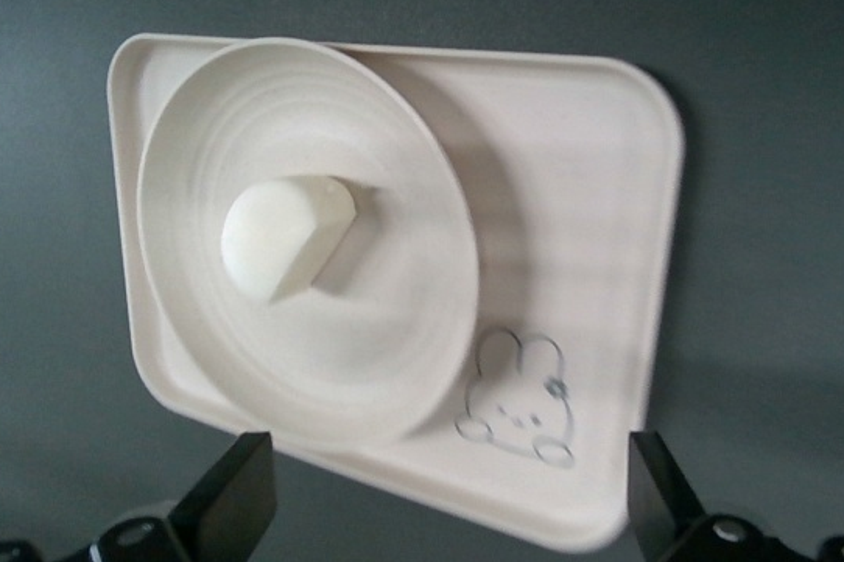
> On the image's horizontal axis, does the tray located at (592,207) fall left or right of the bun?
Right
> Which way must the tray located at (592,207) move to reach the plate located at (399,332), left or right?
Left
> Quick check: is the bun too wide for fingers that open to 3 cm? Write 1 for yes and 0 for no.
1
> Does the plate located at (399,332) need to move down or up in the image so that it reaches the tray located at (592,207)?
Up
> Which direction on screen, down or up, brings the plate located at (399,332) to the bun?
Up
